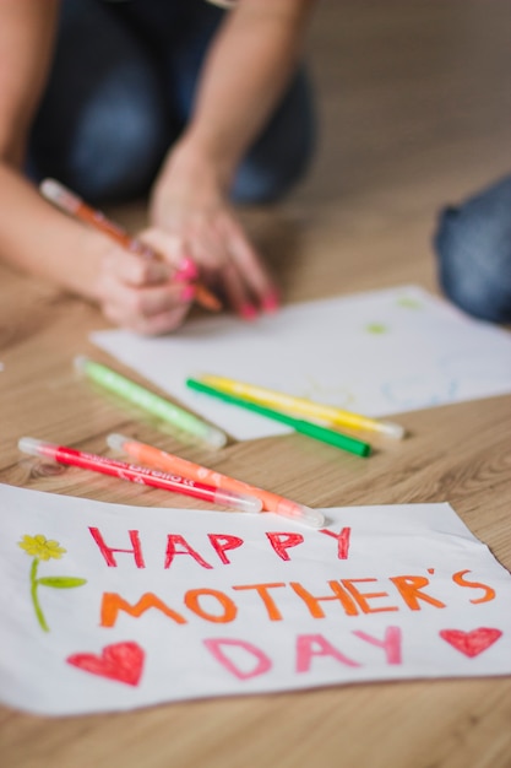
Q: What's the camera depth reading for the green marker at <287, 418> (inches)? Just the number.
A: 39.8
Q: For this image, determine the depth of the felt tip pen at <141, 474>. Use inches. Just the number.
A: 36.5
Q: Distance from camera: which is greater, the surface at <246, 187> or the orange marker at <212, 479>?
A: surface at <246, 187>
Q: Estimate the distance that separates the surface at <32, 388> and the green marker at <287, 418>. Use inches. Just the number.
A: 7.1
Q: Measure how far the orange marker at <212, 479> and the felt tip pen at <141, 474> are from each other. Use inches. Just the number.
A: 1.7
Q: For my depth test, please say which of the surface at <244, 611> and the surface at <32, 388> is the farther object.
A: surface at <32, 388>
